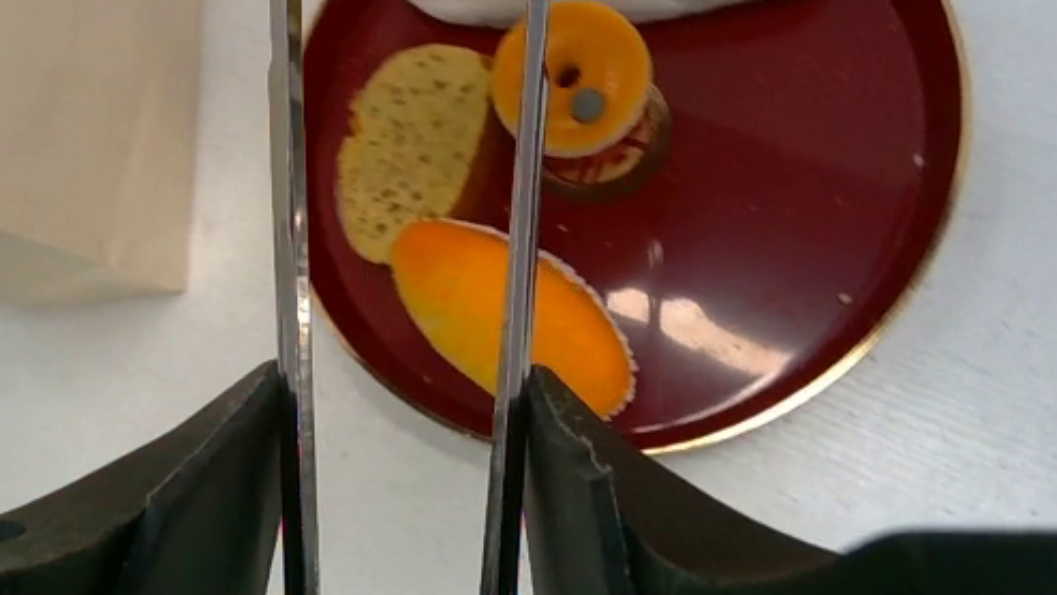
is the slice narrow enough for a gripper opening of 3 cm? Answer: no
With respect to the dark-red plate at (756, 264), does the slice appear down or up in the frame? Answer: up
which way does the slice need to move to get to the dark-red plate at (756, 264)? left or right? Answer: right
